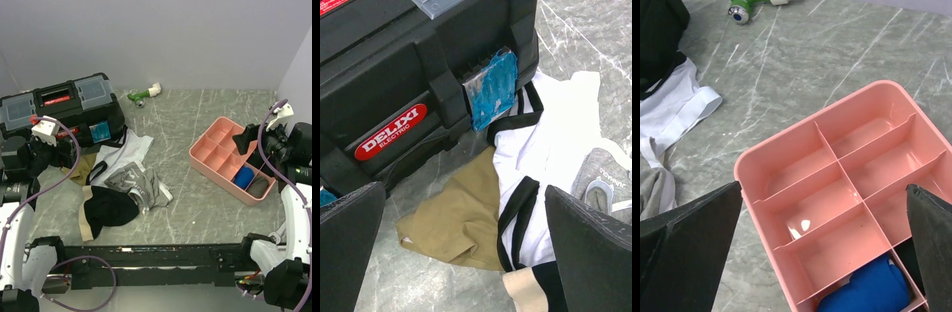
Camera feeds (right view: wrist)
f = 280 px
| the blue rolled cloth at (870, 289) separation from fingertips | 0.196 meters |
